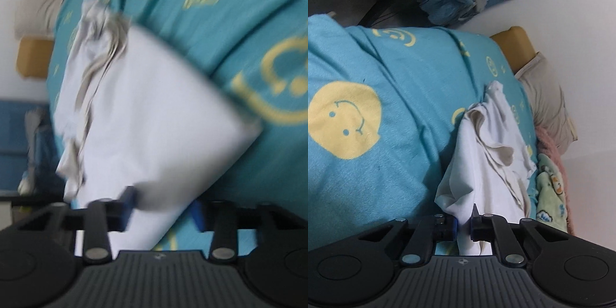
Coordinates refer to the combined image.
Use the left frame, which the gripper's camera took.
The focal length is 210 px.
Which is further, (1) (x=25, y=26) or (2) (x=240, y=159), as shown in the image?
(1) (x=25, y=26)

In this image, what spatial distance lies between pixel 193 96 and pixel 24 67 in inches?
44.45

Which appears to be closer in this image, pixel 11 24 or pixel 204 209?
pixel 204 209

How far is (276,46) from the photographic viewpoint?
10.2cm

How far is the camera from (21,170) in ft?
4.50

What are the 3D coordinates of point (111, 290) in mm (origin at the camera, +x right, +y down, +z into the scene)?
(-10, 33, 44)

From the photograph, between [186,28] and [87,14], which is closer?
[186,28]

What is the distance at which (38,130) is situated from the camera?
0.95 metres

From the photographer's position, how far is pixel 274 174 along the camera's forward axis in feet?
0.38

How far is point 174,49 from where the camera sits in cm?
18.3

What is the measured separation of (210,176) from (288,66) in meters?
0.08

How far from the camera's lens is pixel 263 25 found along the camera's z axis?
113 mm

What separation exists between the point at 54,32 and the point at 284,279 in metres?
0.97

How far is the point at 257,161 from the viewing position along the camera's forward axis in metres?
0.12

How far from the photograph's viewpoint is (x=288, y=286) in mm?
40

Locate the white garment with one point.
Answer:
(146, 111)

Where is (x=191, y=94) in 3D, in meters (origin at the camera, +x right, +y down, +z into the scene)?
(0.023, -0.036, 0.127)

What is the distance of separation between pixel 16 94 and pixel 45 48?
0.43 metres
